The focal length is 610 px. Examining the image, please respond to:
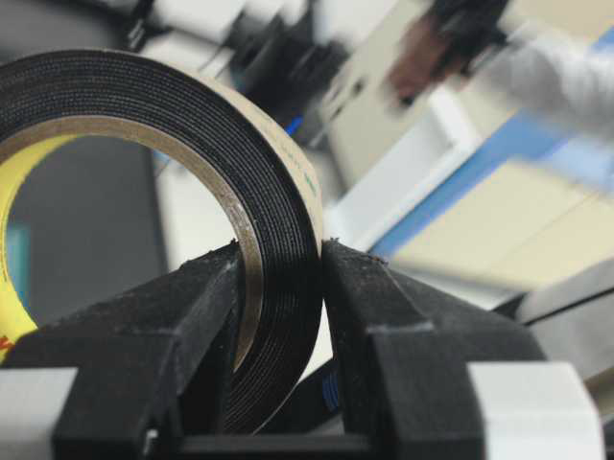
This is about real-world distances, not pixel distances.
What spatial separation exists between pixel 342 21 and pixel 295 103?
1.51m

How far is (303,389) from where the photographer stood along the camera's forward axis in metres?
0.35

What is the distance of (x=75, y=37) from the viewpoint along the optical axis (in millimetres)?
703

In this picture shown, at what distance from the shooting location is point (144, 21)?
30.74 inches

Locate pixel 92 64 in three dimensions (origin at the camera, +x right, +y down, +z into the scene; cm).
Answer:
(-4.8, -3.8, 14.4)

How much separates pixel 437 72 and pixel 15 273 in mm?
385

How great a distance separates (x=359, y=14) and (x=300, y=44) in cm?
155.7

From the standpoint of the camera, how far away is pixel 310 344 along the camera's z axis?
0.15 metres

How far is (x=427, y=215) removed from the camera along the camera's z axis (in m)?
1.88

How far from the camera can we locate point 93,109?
0.14 meters

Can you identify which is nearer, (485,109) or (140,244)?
(140,244)

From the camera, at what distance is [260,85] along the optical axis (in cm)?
75.1

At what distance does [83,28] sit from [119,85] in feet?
2.13

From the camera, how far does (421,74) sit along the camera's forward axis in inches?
21.08

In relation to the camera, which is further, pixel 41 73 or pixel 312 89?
pixel 312 89

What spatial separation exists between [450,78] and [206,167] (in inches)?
17.03

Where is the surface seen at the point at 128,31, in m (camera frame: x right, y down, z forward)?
(-0.211, -0.248, 0.771)

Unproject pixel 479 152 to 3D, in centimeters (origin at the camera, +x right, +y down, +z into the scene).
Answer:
(51.8, -20.7, 171.5)

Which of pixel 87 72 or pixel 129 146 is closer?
pixel 87 72

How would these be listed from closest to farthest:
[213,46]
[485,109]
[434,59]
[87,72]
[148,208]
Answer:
[87,72]
[434,59]
[148,208]
[213,46]
[485,109]

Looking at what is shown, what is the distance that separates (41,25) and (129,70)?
62.2cm

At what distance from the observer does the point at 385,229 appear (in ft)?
6.43

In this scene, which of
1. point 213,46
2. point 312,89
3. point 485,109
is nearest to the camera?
point 312,89
